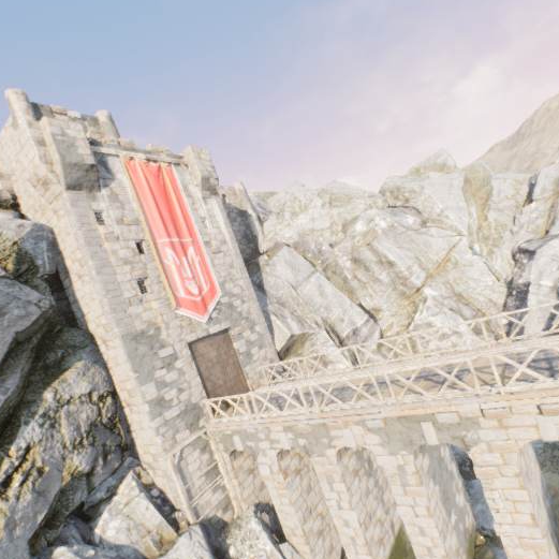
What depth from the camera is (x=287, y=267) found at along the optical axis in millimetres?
26540

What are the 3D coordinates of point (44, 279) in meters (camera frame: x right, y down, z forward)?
(-9.68, 0.04, 14.91)

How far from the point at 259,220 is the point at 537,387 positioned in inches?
928

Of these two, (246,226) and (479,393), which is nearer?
(479,393)

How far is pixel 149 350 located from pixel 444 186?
26830 mm

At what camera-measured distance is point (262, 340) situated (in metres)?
21.2

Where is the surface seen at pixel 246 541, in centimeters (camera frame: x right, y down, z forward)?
(-141, 1130, 1432)

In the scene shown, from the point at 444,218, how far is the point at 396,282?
6878 mm

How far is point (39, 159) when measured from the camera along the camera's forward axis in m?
14.8

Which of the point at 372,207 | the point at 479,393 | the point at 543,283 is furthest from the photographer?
the point at 372,207

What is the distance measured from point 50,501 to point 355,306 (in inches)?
803

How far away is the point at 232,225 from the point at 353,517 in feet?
67.9

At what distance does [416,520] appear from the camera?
11.0m

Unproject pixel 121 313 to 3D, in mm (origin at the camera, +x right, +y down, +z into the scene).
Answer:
(-6705, 1506, 15117)

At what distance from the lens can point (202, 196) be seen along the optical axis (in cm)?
2112

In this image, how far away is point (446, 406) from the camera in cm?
958

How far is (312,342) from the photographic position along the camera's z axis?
2381 centimetres

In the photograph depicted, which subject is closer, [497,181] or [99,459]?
[99,459]

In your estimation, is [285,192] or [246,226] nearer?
[246,226]

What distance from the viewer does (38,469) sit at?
1167 cm

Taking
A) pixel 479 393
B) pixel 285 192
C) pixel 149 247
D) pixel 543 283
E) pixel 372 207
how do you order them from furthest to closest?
1. pixel 285 192
2. pixel 372 207
3. pixel 543 283
4. pixel 149 247
5. pixel 479 393

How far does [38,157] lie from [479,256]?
27128 mm

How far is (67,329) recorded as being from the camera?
15.6m
